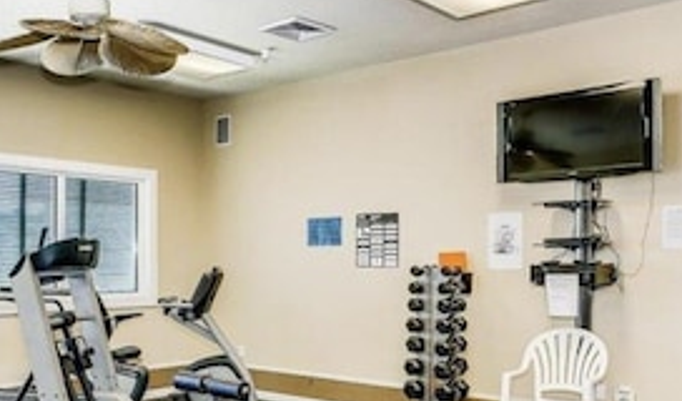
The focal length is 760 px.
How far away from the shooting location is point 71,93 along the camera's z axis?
20.9 feet

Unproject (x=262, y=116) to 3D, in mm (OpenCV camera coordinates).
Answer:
(-759, -778, 7133)

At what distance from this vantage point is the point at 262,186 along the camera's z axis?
7102 mm

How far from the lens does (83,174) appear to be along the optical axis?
6.46m

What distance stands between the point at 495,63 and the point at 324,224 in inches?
76.4

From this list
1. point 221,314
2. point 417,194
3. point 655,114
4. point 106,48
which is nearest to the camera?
point 106,48

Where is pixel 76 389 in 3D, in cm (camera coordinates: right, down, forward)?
(-153, 109, 421)

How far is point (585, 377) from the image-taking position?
16.4ft

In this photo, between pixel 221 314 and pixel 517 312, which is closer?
pixel 517 312

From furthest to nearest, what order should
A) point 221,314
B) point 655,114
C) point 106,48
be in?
point 221,314
point 655,114
point 106,48

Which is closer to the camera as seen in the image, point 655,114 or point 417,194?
point 655,114

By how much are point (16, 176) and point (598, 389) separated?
4632mm

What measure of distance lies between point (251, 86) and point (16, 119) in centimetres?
213

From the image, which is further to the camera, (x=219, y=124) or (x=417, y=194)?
(x=219, y=124)

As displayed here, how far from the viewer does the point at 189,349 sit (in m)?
7.17

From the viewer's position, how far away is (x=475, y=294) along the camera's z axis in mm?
5737

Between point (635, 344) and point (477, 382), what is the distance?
1142mm

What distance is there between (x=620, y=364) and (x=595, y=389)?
232 mm

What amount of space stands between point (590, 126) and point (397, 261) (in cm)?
183

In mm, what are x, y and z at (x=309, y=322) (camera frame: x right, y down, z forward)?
(-294, 1078, 6696)

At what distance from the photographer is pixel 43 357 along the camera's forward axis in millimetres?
3843

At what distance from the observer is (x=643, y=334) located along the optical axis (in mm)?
5046

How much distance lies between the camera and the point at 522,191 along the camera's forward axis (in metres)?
5.60
